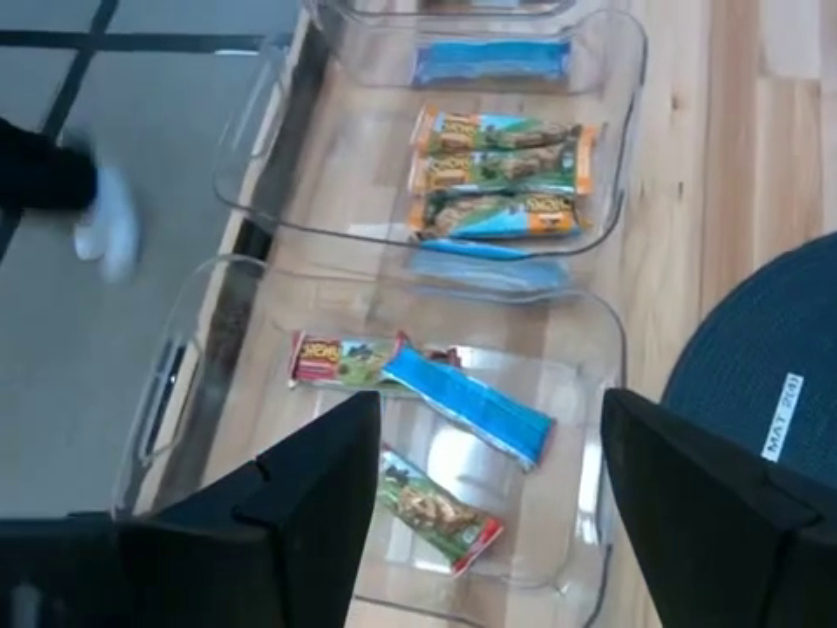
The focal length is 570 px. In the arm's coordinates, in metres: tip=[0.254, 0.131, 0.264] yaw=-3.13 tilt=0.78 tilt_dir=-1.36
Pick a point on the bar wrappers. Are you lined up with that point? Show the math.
Bar wrappers: at (496, 171)
Spot straight below the gripper: (543, 520)
Gap right in the image ≈ -0.016 m
Gap up in the image ≈ 0.239 m
Image right, in the arm's axes = (cos(yaw), sin(yaw)) = (cos(-3.13), sin(-3.13)) = (-1.000, -0.012)
Image up, in the arm's axes = (-sin(yaw), cos(yaw)) = (0.012, -1.000)
Move = gap right × image right + gap up × image up = -0.016 × (-1.000, -0.012) + 0.239 × (0.012, -1.000) = (0.019, -0.239) m
New position = tip + move = (0.254, 0.131) + (0.019, -0.239) = (0.273, -0.108) m
Distance to move = √(0.019² + (-0.239)²) = 0.240 m
Lined up (within 0.02 m)? 0.240 ≥ 0.02, so no
